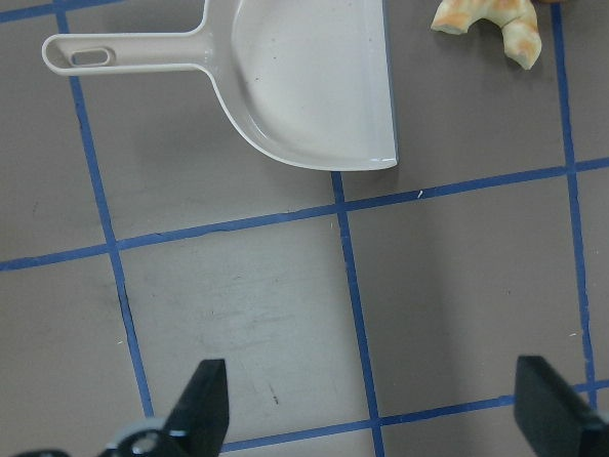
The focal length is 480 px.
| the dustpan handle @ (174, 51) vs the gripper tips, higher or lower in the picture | higher |
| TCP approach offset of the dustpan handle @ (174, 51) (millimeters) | 282 |
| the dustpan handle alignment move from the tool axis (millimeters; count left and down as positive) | 156, -148 |
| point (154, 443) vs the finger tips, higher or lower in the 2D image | lower |
